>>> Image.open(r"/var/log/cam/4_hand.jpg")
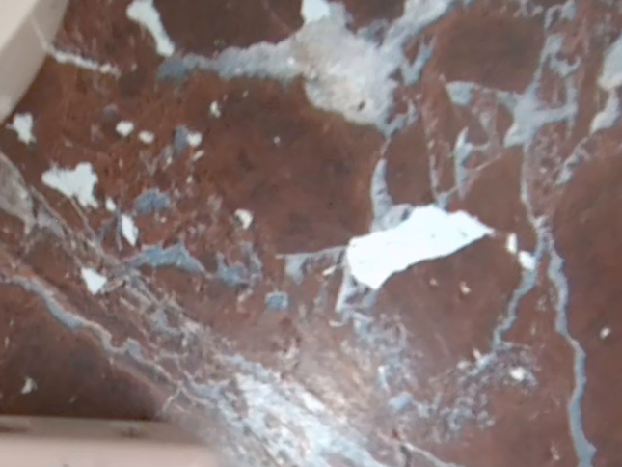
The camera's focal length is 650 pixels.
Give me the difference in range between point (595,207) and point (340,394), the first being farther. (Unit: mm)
It's 26mm farther away.
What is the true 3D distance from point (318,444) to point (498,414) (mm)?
Estimated: 35mm.
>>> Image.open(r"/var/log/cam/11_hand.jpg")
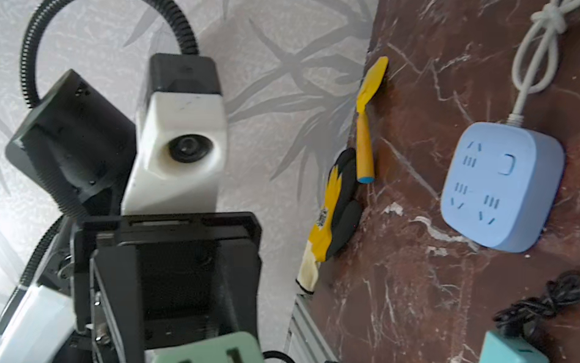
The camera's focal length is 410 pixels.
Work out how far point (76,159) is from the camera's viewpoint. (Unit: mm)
Estimated at 238mm.
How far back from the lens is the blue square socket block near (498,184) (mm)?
Roughly 376mm from the viewpoint.
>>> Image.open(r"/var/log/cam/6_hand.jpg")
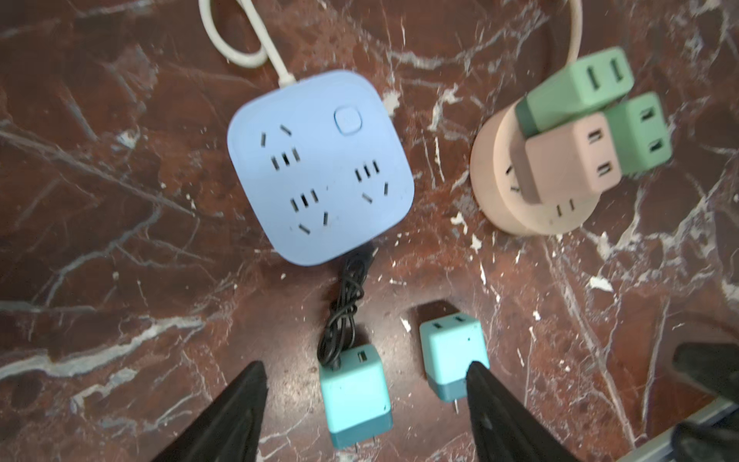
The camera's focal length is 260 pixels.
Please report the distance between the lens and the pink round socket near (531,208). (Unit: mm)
188mm, roughly.
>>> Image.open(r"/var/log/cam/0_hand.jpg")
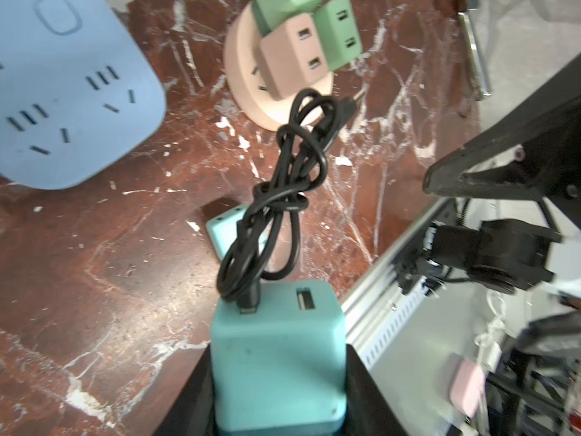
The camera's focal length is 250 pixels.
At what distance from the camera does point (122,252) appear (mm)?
Point (122,252) sits about 188mm away.
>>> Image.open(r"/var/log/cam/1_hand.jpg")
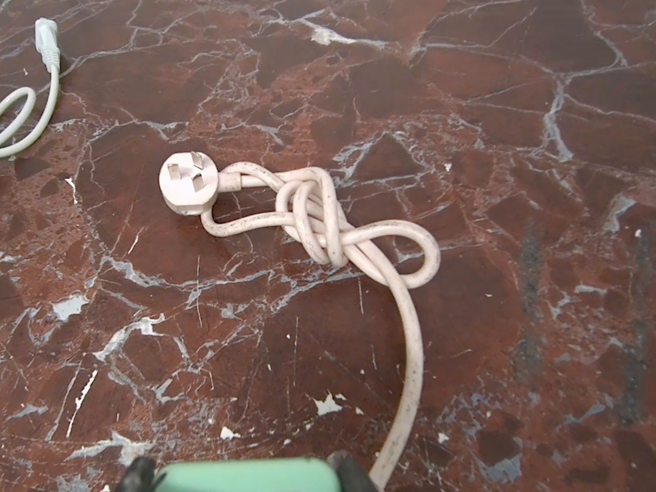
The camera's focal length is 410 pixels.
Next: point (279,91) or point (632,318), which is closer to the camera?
I'd say point (632,318).
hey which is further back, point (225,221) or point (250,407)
Point (225,221) sits farther back.
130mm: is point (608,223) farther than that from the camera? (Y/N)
Y
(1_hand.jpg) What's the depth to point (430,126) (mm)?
308mm or so.
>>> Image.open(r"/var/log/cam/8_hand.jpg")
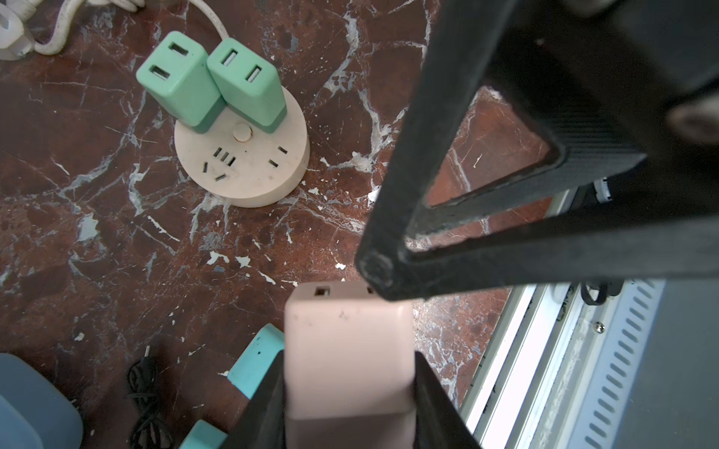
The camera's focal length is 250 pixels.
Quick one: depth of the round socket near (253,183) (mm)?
I'd estimate 195mm.
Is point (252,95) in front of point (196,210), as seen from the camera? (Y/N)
Y
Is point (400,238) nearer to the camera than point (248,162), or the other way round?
Point (400,238).
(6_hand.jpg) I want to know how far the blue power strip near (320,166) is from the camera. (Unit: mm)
The camera is 155mm from the blue power strip near (320,166).
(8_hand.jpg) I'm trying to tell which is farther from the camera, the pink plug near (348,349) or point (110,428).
I'd go with point (110,428).
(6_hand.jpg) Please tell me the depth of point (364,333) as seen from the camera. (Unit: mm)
Roughly 191mm.
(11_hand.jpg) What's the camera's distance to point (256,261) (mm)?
I'd estimate 210mm.
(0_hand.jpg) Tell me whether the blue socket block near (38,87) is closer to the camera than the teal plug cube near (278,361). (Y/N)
N
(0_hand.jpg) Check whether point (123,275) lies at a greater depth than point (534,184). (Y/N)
Y
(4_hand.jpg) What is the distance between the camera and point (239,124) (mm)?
Roughly 118mm from the viewpoint.
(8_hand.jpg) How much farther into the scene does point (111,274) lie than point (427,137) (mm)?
It's 152mm farther away.
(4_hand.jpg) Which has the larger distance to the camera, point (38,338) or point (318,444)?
The more distant is point (318,444).
